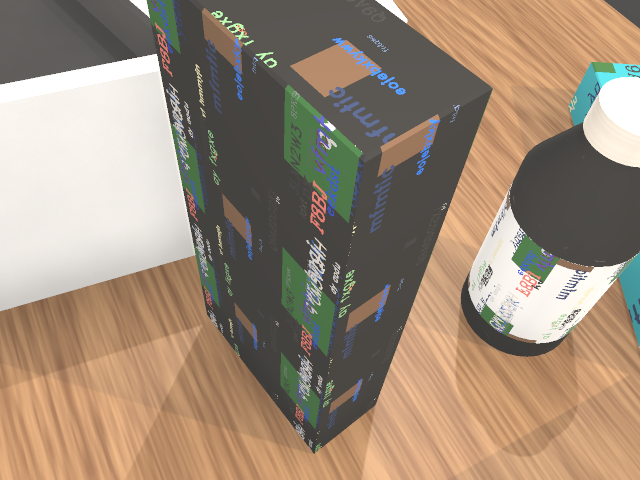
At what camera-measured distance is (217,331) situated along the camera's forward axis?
0.29m

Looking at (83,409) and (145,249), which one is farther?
(145,249)

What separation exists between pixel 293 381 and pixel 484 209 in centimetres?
17.2

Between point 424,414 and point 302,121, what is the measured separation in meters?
0.19

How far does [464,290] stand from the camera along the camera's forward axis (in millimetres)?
307

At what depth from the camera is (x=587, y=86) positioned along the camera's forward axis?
1.235 ft

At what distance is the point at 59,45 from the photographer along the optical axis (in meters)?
0.40

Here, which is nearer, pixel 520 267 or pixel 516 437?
pixel 520 267

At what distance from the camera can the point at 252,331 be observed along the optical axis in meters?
0.24

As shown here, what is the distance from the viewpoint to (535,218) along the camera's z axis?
0.753 ft

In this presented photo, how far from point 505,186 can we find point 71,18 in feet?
1.01

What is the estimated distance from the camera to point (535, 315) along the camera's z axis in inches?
10.43

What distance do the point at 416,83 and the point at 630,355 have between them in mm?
237

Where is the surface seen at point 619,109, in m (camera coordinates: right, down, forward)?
(0.098, -0.043, 0.201)

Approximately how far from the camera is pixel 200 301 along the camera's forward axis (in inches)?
11.96

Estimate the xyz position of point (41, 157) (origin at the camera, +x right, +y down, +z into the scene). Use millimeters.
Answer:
(-105, -31, 232)

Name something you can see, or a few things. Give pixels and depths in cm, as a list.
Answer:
- box (313, 184): 13.4 cm

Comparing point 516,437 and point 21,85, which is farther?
point 516,437
